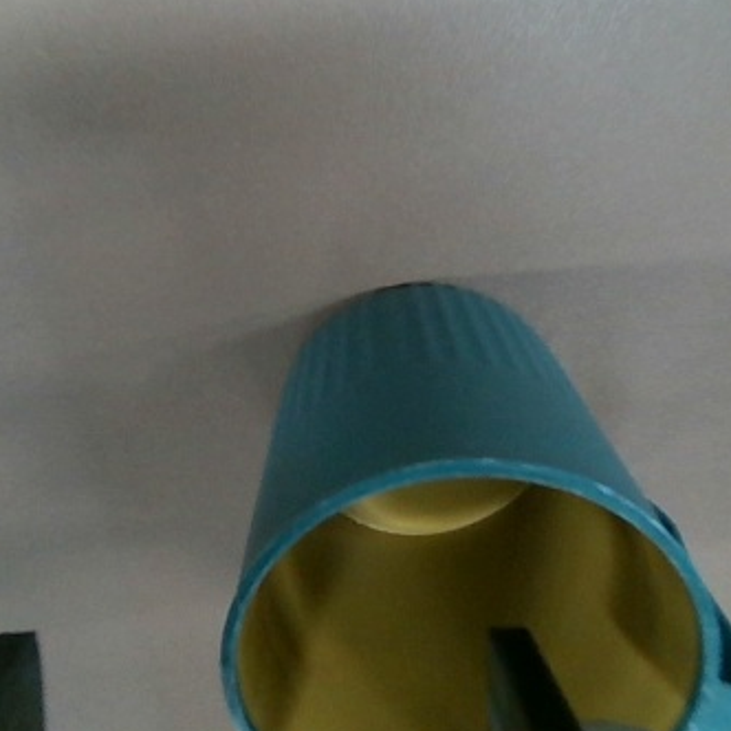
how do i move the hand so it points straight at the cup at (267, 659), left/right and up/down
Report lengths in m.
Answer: right: 0.000 m; down: 0.003 m
